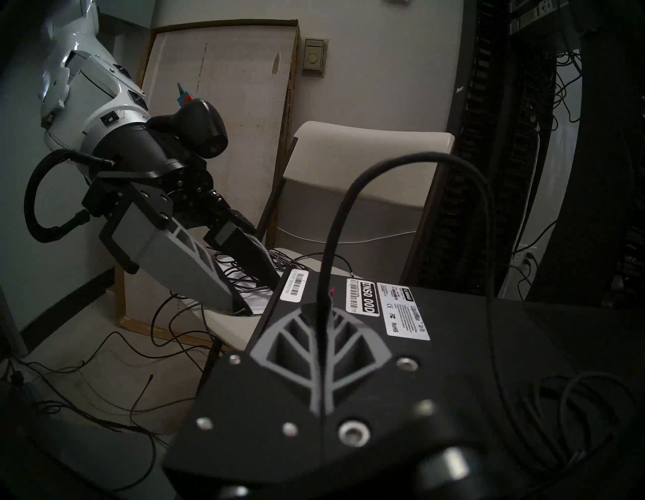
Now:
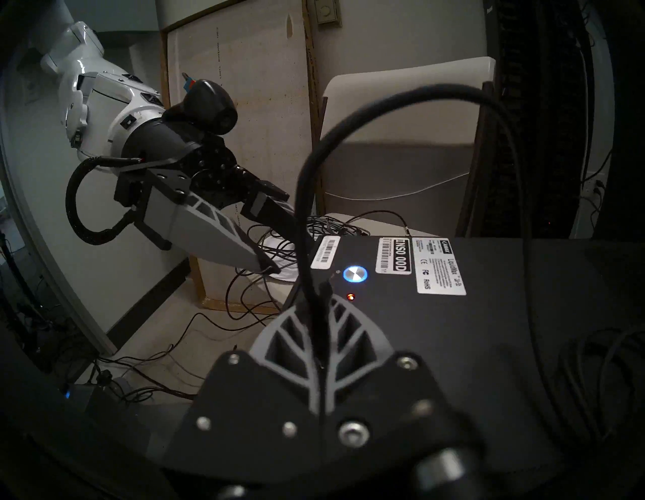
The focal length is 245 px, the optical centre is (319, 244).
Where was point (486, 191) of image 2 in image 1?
[424, 250]
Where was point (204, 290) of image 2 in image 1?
[124, 308]
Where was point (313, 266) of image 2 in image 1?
[282, 298]
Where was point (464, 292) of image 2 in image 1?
[428, 338]
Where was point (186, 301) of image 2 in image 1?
[103, 316]
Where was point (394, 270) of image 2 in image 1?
[364, 311]
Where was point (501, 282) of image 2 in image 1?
[458, 332]
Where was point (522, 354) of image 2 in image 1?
[484, 396]
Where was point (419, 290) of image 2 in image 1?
[389, 333]
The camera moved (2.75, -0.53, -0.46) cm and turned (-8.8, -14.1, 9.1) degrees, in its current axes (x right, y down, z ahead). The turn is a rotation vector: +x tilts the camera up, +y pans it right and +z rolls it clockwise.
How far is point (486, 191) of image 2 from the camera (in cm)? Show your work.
Match in image 1: (424, 250)
Lens distortion: too large to triangulate
Depth ≈ 82.2 cm
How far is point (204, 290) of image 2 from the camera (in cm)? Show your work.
Match in image 1: (124, 308)
Lens distortion: too large to triangulate
Depth ≈ 118.0 cm
